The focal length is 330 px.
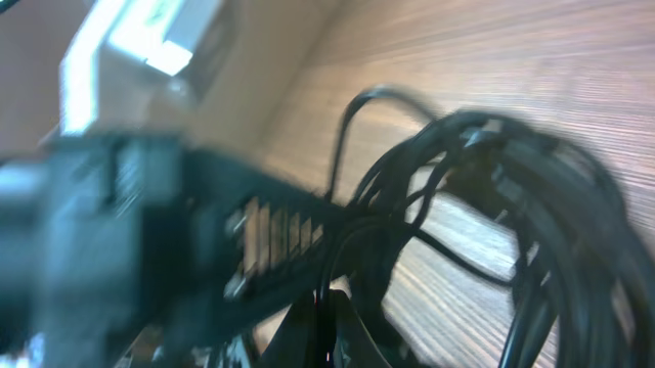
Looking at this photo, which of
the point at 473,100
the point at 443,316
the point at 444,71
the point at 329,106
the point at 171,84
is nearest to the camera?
the point at 171,84

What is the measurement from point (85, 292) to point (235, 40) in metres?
0.77

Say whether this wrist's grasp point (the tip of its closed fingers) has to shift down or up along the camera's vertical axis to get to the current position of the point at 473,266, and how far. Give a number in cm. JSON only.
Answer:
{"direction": "down", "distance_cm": 3.4}

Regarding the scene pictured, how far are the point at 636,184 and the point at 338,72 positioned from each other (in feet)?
1.70

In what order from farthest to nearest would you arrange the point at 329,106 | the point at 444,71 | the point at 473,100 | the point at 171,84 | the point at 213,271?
the point at 329,106, the point at 444,71, the point at 473,100, the point at 171,84, the point at 213,271

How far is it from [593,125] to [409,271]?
191 millimetres

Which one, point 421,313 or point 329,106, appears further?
point 329,106

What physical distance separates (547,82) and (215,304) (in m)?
0.33

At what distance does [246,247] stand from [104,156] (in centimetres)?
5.0

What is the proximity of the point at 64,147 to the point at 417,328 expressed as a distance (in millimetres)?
289

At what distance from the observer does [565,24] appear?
0.30 meters

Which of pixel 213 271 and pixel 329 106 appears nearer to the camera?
pixel 213 271

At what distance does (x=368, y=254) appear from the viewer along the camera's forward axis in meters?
0.13

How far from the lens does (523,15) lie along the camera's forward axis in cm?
34.8

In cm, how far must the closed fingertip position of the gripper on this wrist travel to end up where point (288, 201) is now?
3.8

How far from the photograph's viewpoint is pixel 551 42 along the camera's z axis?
0.31 metres

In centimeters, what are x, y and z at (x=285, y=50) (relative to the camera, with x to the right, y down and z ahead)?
(-9.4, -32.0, 79.6)

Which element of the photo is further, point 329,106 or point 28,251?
point 329,106

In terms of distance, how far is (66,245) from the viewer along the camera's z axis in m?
0.07

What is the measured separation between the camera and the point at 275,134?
0.76 meters

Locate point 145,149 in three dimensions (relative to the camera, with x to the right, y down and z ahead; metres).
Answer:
(-0.044, -0.008, 0.081)

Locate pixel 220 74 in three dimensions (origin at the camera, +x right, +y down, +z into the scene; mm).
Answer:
(-235, -248, 749)

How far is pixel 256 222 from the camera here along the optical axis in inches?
4.40

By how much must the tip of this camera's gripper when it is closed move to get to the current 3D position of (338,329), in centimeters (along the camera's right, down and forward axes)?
(0.3, -0.5, -2.7)

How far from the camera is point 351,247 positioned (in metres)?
0.13

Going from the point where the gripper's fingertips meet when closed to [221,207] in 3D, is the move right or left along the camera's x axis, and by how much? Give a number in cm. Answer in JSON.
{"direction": "left", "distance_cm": 3.2}

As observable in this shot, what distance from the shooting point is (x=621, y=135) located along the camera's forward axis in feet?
0.76
